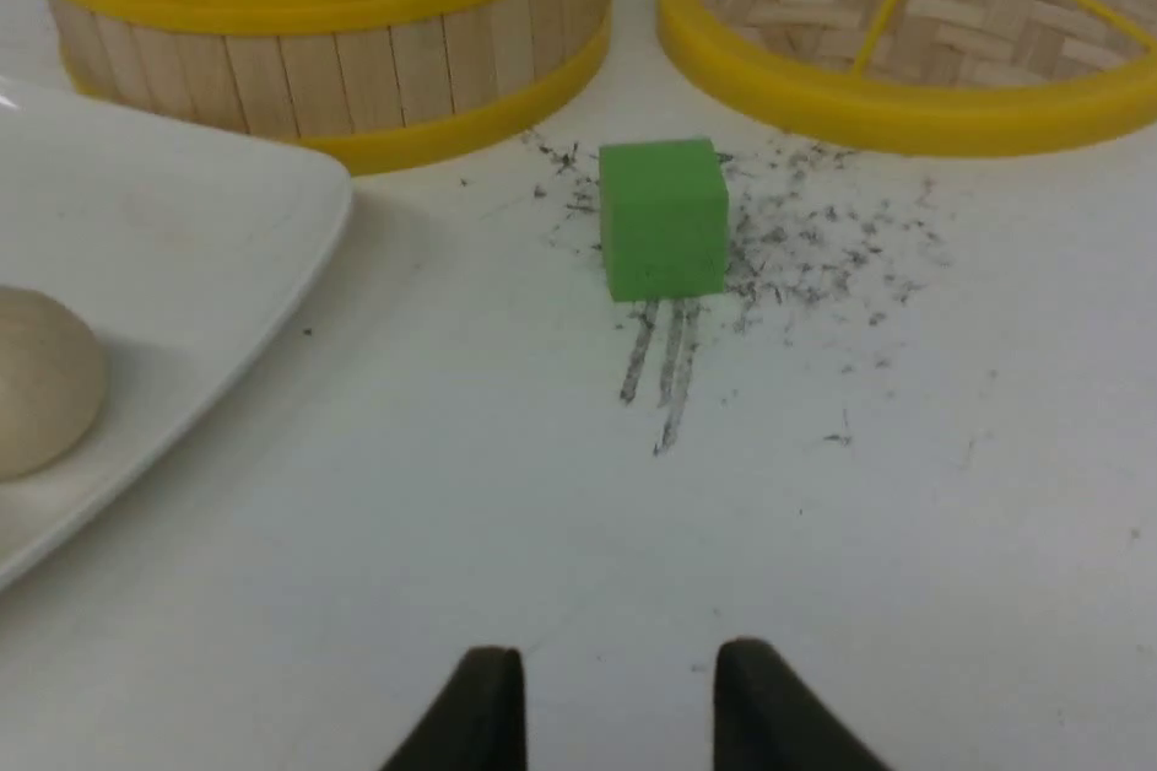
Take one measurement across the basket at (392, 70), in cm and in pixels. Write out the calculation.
Physical size ≈ 19.6 cm
Edge pixels: (70, 74), (591, 74)
Size in the image = 591 - 70 = 521 px
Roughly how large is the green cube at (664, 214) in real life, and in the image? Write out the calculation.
Physical size ≈ 4.7 cm
Edge pixels: (660, 141), (670, 298)
Size in the image = √((670 - 660)² + (298 - 141)²) = 157 px
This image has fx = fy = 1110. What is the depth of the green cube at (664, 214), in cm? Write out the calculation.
Depth = focal length × physical size / size in the image = 1110 × 4.7 / 157 = 33.2 cm
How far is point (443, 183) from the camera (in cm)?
39.4
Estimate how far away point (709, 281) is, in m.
0.341
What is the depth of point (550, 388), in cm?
31.7
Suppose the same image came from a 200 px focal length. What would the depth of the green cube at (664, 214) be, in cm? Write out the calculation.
Depth = focal length × physical size / size in the image = 200 × 4.7 / 157 = 6.0 cm
